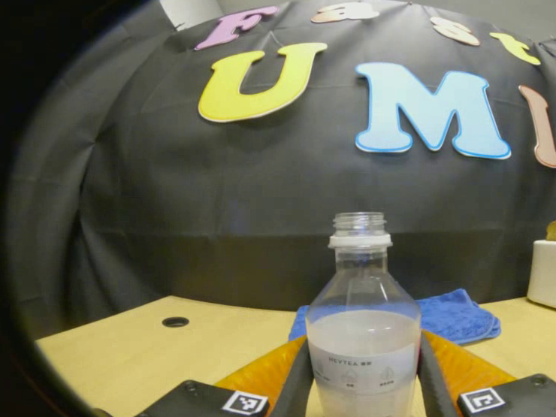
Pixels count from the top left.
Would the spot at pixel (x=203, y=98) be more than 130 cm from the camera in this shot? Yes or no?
no
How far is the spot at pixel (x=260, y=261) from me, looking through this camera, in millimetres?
Close to 498 mm.
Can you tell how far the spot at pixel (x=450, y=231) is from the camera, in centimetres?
It's 38.8 cm away.
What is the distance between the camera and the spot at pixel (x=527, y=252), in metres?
The spot at pixel (x=527, y=252) sits about 0.327 m away.
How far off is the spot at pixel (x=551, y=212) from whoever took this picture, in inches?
It's about 12.3 in away.
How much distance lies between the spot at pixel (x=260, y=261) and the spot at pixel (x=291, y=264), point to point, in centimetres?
6.8 cm
